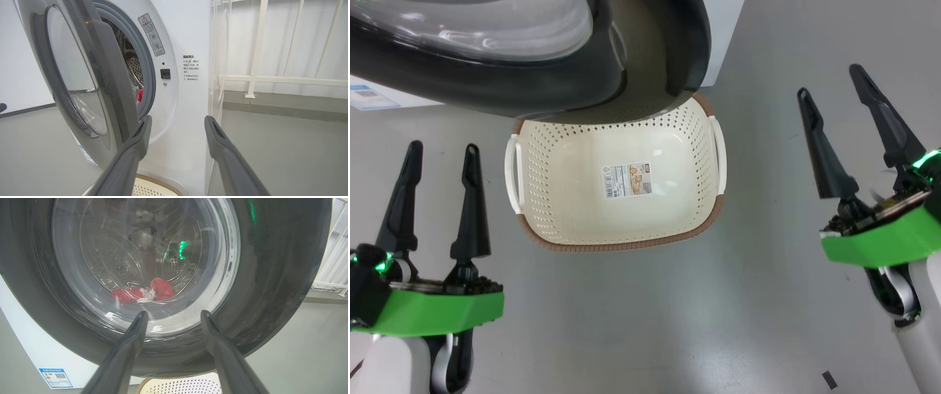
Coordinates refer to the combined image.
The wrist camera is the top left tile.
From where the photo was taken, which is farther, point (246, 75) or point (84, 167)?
point (246, 75)

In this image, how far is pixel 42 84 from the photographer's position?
1.440 meters

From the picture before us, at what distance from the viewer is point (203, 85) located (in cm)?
25.9

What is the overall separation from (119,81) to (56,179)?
2.585 feet

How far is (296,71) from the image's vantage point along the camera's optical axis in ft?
3.356

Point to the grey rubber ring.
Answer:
(148, 68)

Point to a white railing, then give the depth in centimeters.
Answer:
(272, 79), 102.5 centimeters

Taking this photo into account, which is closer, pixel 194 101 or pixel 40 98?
pixel 194 101

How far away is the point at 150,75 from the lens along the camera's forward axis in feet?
1.042

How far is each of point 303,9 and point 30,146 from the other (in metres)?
2.137

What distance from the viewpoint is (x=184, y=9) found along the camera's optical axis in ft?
0.704

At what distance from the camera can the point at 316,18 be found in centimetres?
85.2

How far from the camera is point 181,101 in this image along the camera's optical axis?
293 millimetres

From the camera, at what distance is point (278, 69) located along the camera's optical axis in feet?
3.509

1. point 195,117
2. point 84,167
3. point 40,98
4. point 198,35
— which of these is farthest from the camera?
point 40,98

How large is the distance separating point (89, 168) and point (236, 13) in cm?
144.8

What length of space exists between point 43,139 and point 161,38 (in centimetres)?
120.9

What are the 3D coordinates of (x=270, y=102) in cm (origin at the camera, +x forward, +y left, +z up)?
(101.9, -74.9, 5.0)

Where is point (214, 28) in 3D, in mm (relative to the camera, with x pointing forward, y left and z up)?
(235, -73, 144)
